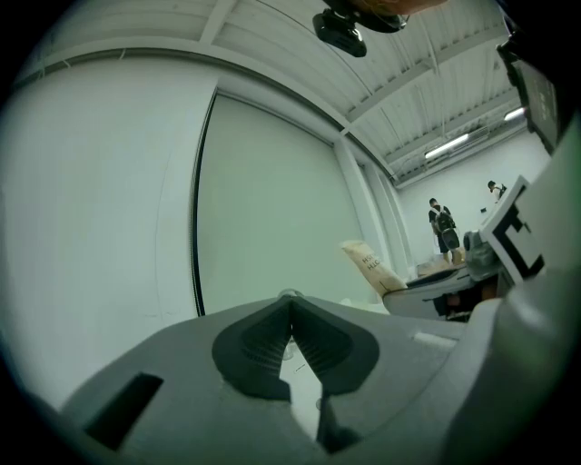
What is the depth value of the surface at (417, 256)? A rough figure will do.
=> 285 centimetres
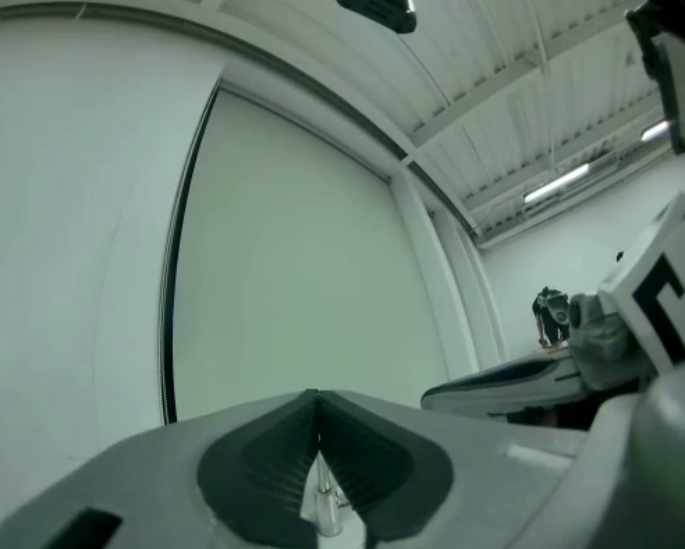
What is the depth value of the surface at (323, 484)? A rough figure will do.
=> 28 centimetres
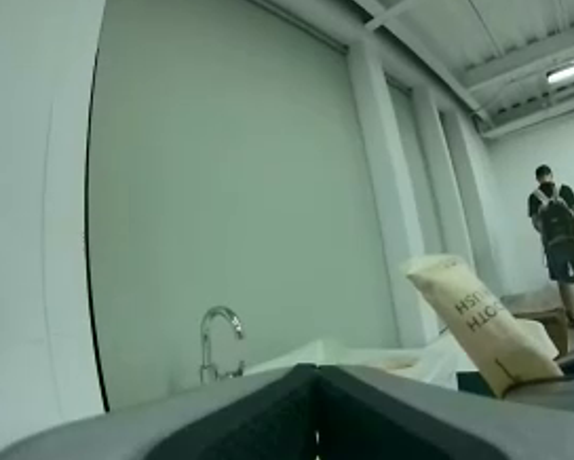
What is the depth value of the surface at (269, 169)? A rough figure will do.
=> 133 centimetres
